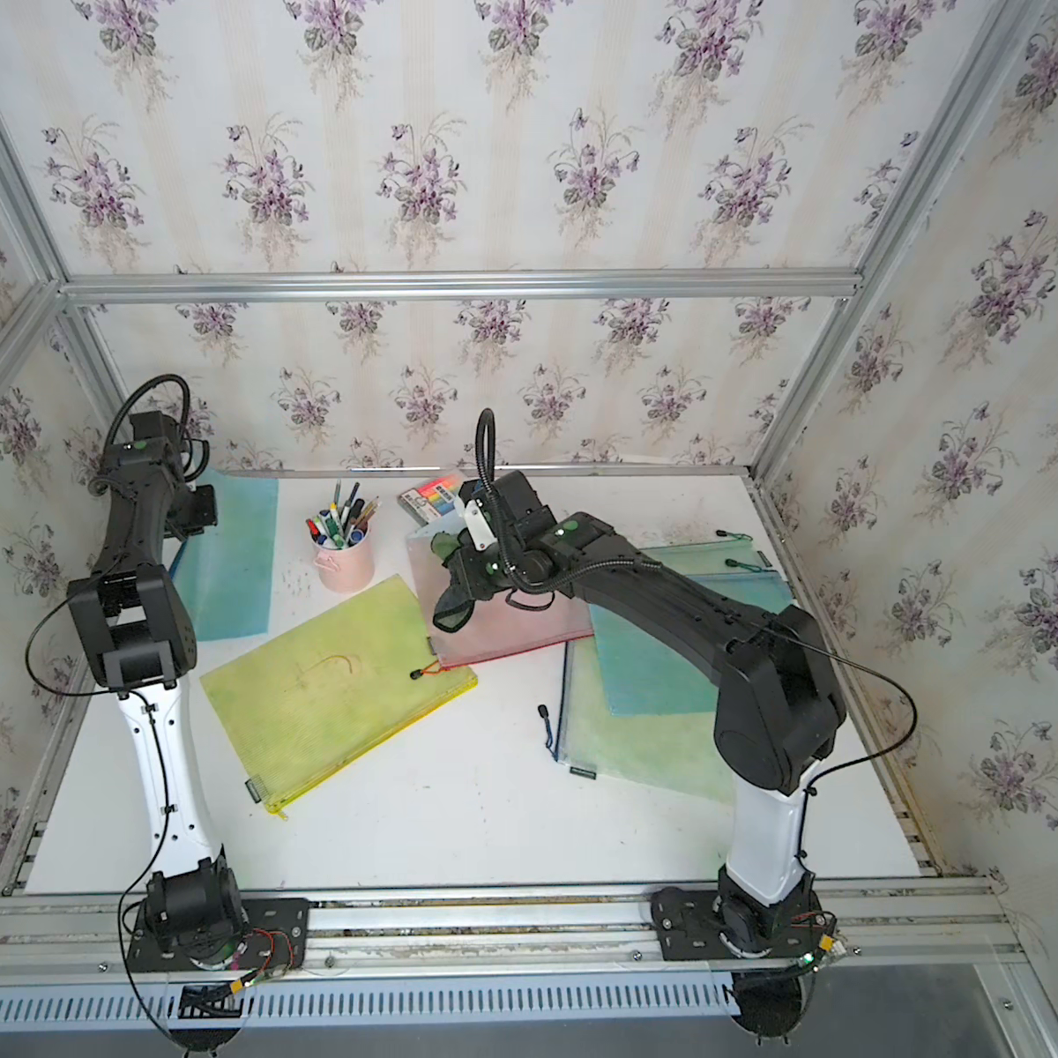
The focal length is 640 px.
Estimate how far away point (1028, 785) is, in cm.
74.3
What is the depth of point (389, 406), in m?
1.18
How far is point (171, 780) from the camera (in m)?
0.66
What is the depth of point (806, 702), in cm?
52.6
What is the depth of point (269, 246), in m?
0.95
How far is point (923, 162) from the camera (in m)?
0.84
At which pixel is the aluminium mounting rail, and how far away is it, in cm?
(44, 938), 75.8 cm
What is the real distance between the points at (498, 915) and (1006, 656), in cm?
68.3
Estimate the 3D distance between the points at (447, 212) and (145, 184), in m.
0.41
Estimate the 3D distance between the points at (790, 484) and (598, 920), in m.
0.85
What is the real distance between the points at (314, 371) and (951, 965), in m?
1.18
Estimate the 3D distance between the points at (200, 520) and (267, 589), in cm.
17.0
